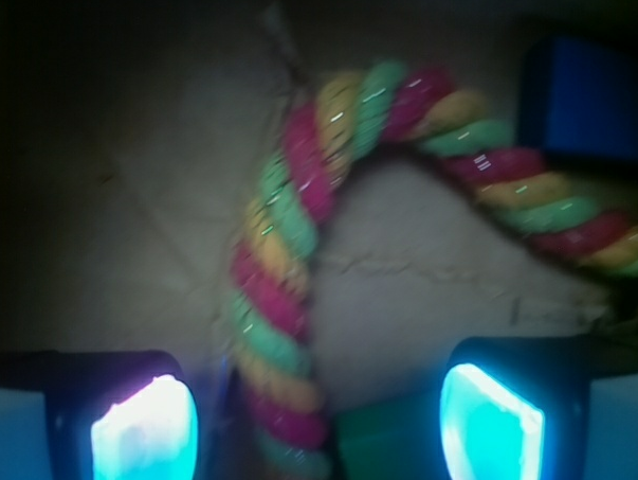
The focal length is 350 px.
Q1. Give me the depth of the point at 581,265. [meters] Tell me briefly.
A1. Close to 0.094 m.

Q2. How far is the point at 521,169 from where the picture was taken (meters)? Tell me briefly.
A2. Close to 0.087 m.

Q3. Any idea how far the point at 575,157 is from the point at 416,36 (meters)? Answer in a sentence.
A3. They're about 0.054 m apart.

